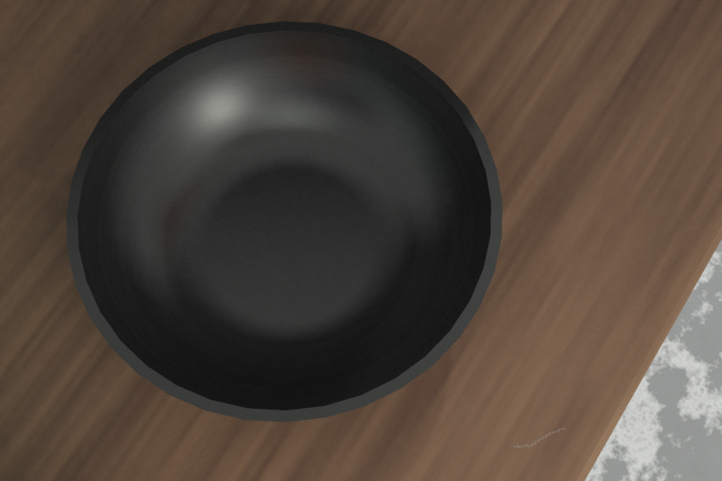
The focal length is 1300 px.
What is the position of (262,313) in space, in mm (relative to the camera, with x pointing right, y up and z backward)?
(-27, -20, -359)

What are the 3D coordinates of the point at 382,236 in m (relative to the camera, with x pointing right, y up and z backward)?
(0.006, 0.001, -0.367)

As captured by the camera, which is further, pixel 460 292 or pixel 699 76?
pixel 699 76

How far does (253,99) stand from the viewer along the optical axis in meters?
0.375

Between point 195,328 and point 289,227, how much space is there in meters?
0.040

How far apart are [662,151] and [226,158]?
0.128 metres

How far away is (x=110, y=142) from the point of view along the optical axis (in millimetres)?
355

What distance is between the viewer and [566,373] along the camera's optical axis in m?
0.356

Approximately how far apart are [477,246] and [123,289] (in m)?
0.096

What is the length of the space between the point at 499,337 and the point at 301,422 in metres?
0.060

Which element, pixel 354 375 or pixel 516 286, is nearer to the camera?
pixel 354 375

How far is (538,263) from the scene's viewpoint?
36.8 cm

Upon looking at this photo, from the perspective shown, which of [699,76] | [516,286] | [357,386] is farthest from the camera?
[699,76]

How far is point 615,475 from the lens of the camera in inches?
44.48

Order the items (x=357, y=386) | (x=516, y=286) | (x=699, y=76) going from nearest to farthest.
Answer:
1. (x=357, y=386)
2. (x=516, y=286)
3. (x=699, y=76)

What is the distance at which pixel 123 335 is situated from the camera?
334mm

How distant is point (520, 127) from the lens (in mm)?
385

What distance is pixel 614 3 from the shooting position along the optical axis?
1.314 ft

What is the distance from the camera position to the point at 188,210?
0.370m

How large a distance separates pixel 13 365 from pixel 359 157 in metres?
0.114

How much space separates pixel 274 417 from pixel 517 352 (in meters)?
0.075

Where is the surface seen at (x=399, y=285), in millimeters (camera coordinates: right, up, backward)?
(11, -12, -360)
